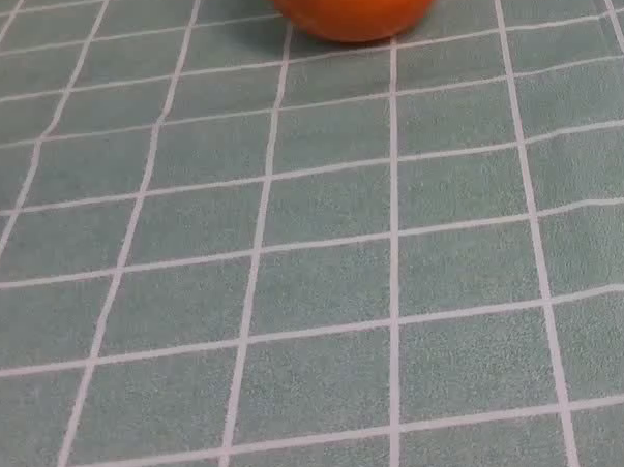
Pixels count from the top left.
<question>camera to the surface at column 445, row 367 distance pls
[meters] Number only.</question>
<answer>0.278</answer>
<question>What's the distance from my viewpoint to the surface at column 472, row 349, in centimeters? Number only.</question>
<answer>28.0</answer>
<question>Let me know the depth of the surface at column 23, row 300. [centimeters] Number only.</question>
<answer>34.5</answer>
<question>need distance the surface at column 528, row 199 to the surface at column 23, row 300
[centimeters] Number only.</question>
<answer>17.8</answer>
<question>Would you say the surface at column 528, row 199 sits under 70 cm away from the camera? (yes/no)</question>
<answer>yes</answer>
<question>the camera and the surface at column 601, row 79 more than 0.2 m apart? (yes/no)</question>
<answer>yes</answer>
